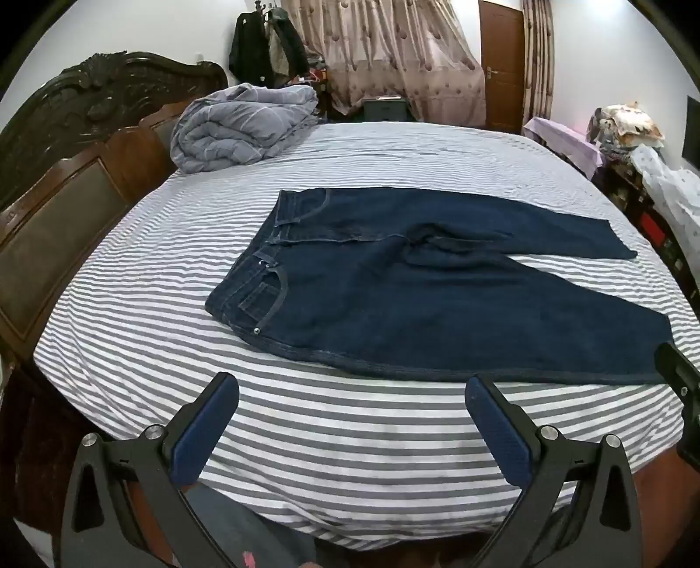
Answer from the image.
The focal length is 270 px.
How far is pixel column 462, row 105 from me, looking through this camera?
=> 256.0 cm.
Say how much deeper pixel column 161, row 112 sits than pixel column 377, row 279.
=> 44.8 cm.
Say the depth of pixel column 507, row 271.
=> 38.8 cm.
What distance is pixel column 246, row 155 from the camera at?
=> 86.9 cm.
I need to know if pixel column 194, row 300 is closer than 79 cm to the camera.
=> Yes.
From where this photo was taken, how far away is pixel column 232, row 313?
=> 36.3 cm.
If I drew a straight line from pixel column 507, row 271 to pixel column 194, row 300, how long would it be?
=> 53.4 cm.
